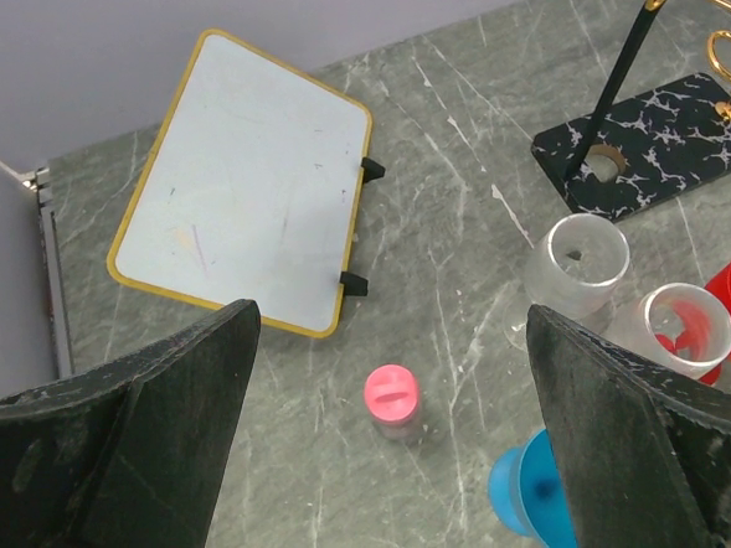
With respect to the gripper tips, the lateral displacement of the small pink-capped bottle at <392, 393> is 0.4 cm to the left.
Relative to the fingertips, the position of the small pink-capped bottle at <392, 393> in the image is lower.
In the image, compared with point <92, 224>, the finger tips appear lower.
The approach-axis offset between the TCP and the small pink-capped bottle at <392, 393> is 6.8 cm.
